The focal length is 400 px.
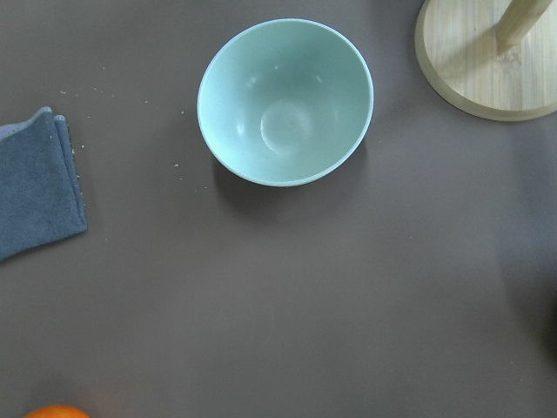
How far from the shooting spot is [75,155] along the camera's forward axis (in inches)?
14.98

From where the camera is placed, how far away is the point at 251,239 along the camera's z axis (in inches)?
13.54

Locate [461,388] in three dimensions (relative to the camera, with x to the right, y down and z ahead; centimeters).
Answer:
(13.9, 13.7, 30.3)

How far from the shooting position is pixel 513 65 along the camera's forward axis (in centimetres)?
32.7

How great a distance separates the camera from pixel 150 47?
1.275 feet

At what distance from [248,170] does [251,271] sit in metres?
0.086

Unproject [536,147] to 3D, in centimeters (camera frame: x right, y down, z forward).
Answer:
(20.9, -4.9, 32.5)

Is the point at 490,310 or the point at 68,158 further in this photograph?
the point at 68,158

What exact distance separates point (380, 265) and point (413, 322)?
0.166ft

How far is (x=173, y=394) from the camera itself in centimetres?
33.1

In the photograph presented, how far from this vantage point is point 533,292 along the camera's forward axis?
308 millimetres

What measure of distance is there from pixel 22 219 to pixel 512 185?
0.424m

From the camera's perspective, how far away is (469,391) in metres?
0.302

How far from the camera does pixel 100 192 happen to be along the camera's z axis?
0.371 meters

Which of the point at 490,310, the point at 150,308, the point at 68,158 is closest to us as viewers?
the point at 490,310

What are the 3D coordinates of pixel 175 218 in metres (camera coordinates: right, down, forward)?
(-0.092, 0.009, 0.357)

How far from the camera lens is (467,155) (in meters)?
0.331

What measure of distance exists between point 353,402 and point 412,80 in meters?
0.271

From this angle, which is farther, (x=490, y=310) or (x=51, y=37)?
(x=51, y=37)

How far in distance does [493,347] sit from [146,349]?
0.912ft

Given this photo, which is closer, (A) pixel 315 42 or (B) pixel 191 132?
(A) pixel 315 42

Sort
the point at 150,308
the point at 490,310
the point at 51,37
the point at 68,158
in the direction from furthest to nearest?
the point at 51,37, the point at 68,158, the point at 150,308, the point at 490,310

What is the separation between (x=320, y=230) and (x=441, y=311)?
0.114m
